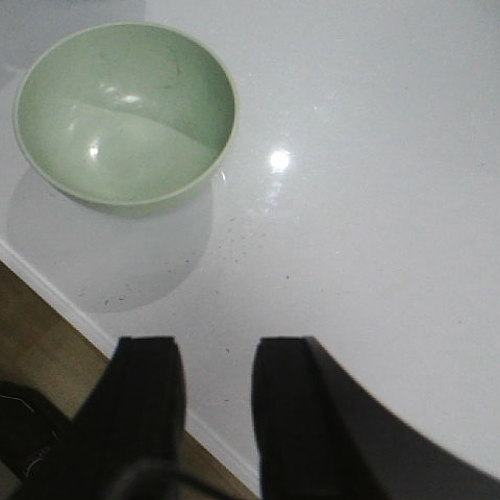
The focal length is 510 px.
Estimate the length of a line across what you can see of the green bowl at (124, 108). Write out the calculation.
Real size ~ 12.9 cm
Opposite edges: (15, 114), (234, 114)
Size in pixels = 234 - 15 = 219 px
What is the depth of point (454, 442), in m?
0.299
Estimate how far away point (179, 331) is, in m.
0.318
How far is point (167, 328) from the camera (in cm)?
31.8
